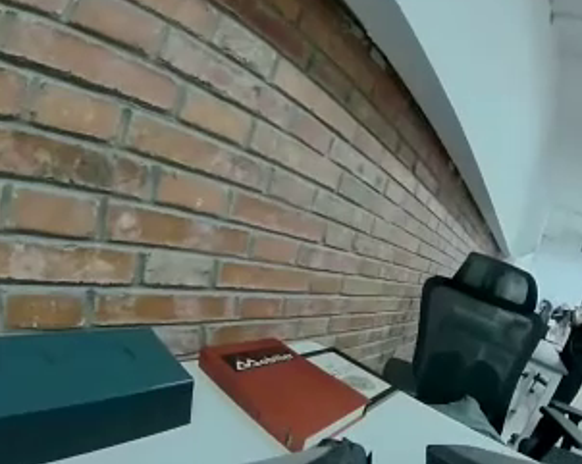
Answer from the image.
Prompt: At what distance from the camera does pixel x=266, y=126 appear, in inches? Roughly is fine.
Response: 20 inches

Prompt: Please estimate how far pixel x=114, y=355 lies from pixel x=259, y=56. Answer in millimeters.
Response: 468 millimeters

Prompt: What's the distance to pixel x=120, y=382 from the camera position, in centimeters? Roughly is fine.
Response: 29 centimeters

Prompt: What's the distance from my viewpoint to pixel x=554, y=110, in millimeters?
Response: 1888 millimeters

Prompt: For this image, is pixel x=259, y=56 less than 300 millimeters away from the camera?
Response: no

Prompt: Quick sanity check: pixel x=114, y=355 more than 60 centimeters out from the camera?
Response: no

